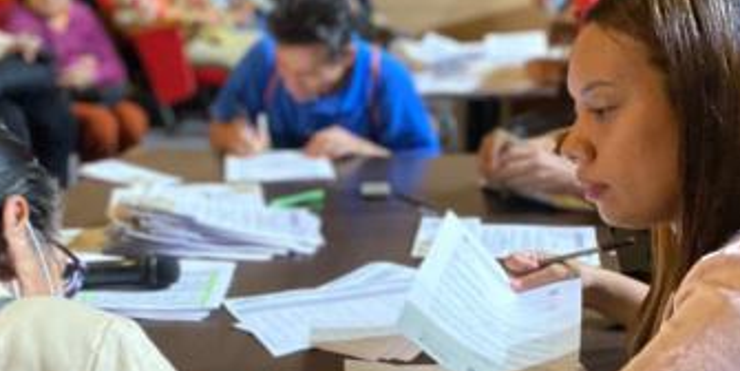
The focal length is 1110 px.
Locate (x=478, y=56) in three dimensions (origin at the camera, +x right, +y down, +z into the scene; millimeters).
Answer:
(397, -476, 4139)

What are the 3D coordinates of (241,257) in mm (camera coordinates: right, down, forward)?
(-203, 113, 1751)

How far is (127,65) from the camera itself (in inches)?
209

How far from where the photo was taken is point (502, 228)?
6.26 ft

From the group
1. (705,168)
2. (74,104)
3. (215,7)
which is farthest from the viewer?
(215,7)

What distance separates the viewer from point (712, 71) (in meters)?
1.01

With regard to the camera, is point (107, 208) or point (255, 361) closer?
point (255, 361)

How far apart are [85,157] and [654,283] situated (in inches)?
137

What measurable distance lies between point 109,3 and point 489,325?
4408 mm

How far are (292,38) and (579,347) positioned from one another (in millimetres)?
1414

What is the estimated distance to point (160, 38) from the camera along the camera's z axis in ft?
16.9

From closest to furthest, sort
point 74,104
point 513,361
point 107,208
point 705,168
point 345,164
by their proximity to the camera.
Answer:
point 705,168 → point 513,361 → point 107,208 → point 345,164 → point 74,104

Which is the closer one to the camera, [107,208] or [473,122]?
[107,208]

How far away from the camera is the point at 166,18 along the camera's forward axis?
532cm

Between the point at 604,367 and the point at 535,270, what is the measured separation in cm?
22

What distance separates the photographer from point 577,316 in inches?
55.0

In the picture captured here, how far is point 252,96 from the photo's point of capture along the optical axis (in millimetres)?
2777

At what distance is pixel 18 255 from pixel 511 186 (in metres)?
1.24

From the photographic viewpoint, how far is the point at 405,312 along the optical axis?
3.87 ft

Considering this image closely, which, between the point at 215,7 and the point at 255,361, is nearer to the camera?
the point at 255,361

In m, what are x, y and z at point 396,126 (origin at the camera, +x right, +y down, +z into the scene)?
(0.06, -0.14, 2.68)

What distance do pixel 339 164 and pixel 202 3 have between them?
385cm

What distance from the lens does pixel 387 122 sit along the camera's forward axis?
8.83 feet
